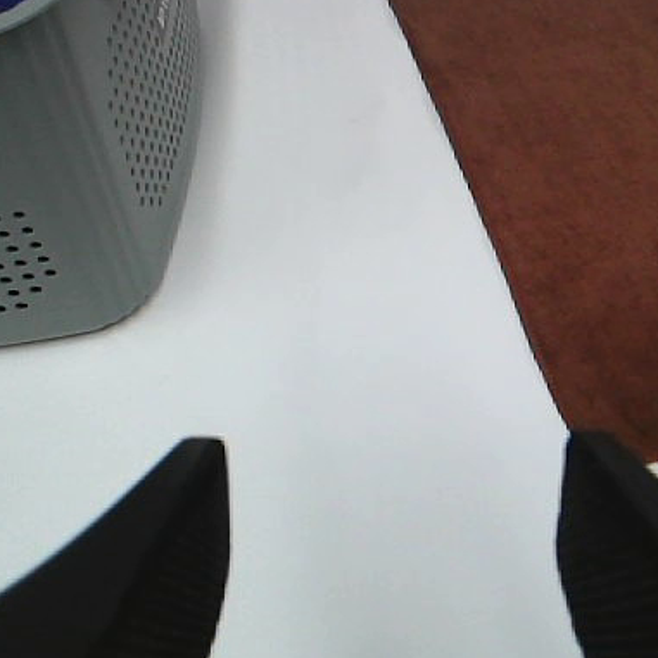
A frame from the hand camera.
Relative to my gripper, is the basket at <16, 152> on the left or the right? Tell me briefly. Left!
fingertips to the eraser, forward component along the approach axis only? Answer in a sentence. No eraser in view, so I can't say.
